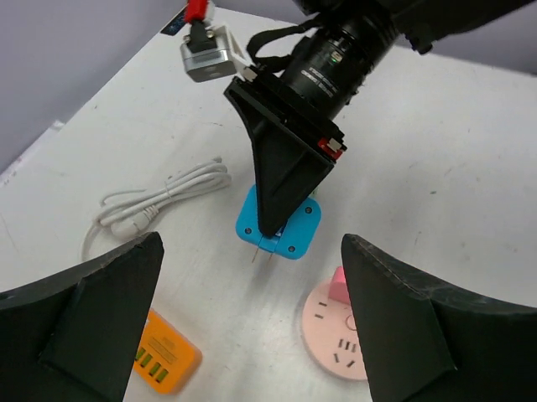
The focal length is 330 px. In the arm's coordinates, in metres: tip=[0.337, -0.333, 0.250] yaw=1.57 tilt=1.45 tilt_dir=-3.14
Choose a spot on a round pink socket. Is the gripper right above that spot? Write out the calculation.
Round pink socket: at (329, 327)
Spot straight below the gripper: (273, 337)
Gap right in the picture ≈ 0.056 m
Gap up in the picture ≈ 0.004 m
Picture right, in the arm's axes = (cos(yaw), sin(yaw)) = (cos(1.57), sin(1.57)) = (0.001, 1.000)
Picture up, in the arm's axes = (-sin(yaw), cos(yaw)) = (-1.000, 0.001)
Move = gap right × picture right + gap up × picture up = 0.056 × (0.001, 1.000) + 0.004 × (-1.000, 0.001) = (-0.004, 0.056) m
Target = tip + move = (0.337, -0.333) + (-0.004, 0.056) = (0.333, -0.277) m
Distance to move = √((-0.004)² + 0.056²) = 0.056 m
Lined up (within 0.02 m)? 0.056 ≥ 0.02, so no
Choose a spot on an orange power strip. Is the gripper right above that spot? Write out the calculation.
Orange power strip: at (166, 360)
Spot straight below the gripper: (273, 337)
Gap right in the picture ≈ -0.101 m
Gap up in the picture ≈ -0.026 m
Picture right, in the arm's axes = (cos(yaw), sin(yaw)) = (cos(1.57), sin(1.57)) = (0.001, 1.000)
Picture up, in the arm's axes = (-sin(yaw), cos(yaw)) = (-1.000, 0.001)
Move = gap right × picture right + gap up × picture up = -0.101 × (0.001, 1.000) + (-0.026) × (-1.000, 0.001) = (0.026, -0.101) m
Target = tip + move = (0.337, -0.333) + (0.026, -0.101) = (0.363, -0.434) m
Distance to move = √(0.026² + (-0.101)²) = 0.104 m
Lined up (within 0.02 m)? 0.104 ≥ 0.02, so no
